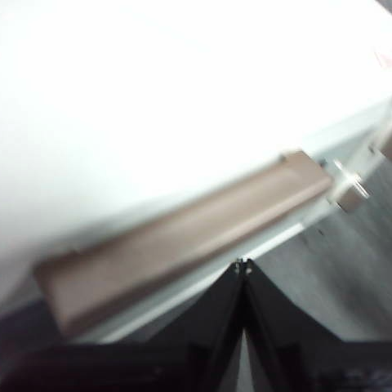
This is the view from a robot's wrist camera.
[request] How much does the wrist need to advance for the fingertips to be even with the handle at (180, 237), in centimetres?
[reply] 3.2 cm.
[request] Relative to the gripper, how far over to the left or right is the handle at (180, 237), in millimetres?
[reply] Left by 27 mm.
